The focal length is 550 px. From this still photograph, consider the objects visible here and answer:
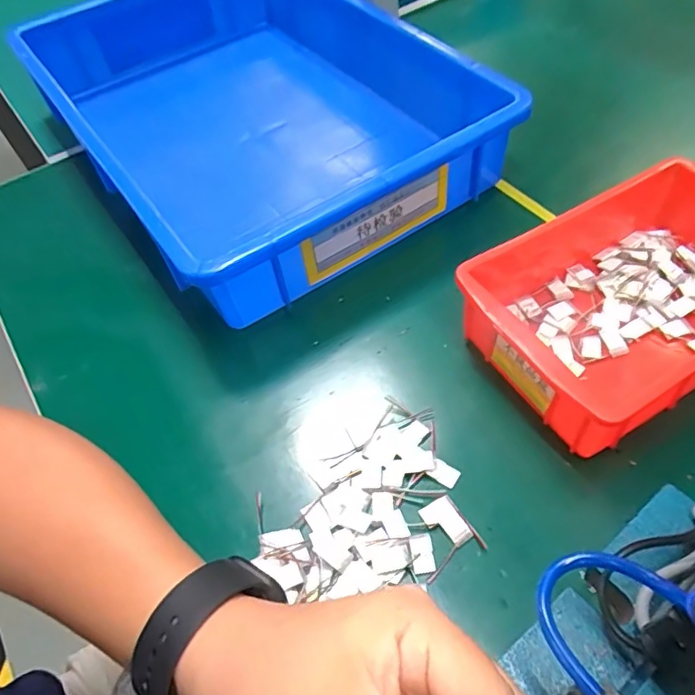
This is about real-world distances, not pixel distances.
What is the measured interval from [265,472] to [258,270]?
0.413 ft

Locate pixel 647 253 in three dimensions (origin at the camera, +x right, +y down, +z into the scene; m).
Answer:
(0.217, -0.068, 0.393)

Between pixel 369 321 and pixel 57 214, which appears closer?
pixel 369 321

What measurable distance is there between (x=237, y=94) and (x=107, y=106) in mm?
134

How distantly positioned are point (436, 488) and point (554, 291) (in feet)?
0.549

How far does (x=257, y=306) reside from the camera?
39.2cm

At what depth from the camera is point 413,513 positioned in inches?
12.23

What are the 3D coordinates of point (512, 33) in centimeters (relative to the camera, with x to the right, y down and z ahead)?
(19.7, -37.3, 66.8)

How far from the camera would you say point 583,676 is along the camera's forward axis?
0.193 meters

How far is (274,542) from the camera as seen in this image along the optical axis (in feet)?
1.000

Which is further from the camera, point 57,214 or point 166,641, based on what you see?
point 57,214

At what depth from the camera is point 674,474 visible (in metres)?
0.305

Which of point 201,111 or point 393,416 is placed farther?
point 201,111

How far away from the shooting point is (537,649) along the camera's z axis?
249 millimetres

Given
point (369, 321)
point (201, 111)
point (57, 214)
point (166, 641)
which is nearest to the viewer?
point (166, 641)

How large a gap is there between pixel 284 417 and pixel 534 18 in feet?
2.007

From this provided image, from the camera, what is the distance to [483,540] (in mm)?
298

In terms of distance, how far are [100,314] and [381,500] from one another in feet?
0.856

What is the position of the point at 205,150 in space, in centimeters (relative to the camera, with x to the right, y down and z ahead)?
(-14.0, -19.5, 56.8)

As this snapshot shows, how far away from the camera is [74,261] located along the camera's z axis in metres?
0.452

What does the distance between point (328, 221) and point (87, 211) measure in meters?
0.250

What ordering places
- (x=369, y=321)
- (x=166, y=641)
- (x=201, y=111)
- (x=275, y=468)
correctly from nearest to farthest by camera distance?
(x=166, y=641) < (x=275, y=468) < (x=369, y=321) < (x=201, y=111)

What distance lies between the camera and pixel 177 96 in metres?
0.597
